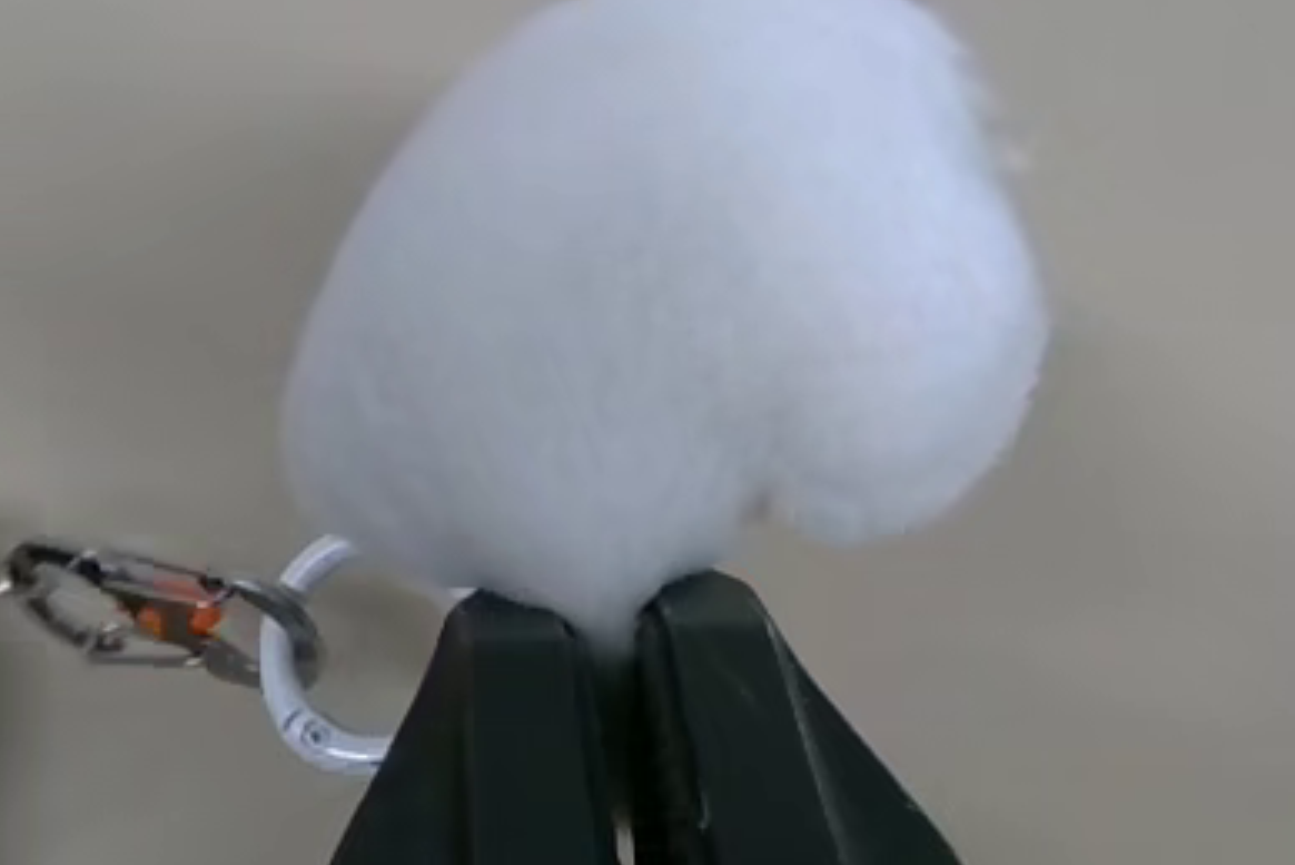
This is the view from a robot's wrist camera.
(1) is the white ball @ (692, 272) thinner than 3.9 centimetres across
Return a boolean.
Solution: false
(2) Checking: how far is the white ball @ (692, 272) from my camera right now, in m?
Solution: 0.09 metres
